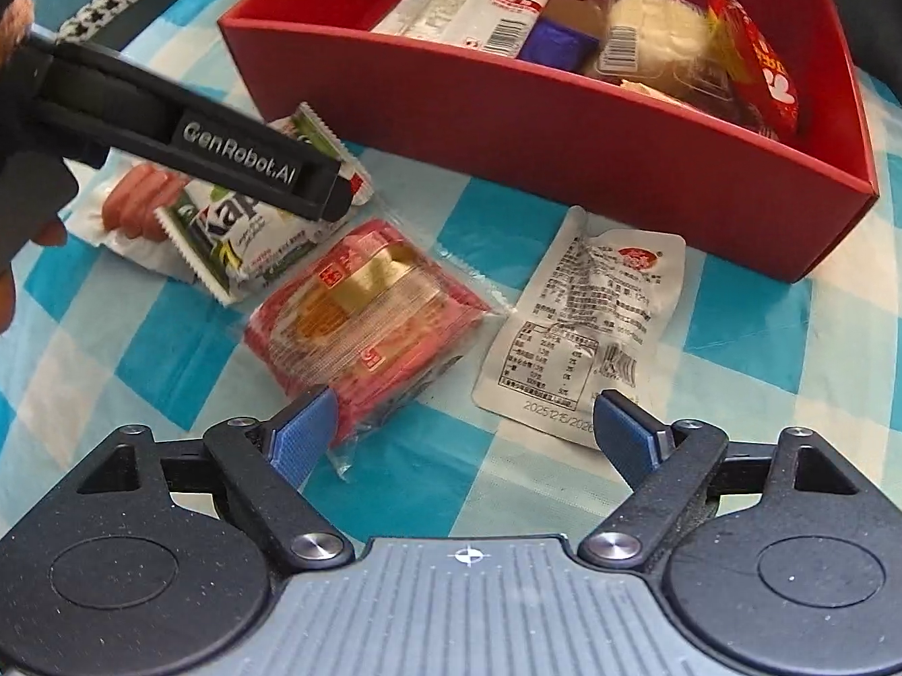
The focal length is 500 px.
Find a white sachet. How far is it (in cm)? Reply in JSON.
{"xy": [584, 318], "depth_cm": 17.5}
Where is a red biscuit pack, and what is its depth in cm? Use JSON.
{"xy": [369, 310], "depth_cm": 16.7}
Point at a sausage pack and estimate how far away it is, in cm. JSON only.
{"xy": [133, 196], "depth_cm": 21.3}
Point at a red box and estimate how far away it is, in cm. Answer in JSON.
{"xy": [537, 132], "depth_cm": 18.3}
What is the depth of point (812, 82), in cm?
20.1
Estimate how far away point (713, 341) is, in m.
0.18
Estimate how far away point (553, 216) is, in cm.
21.2
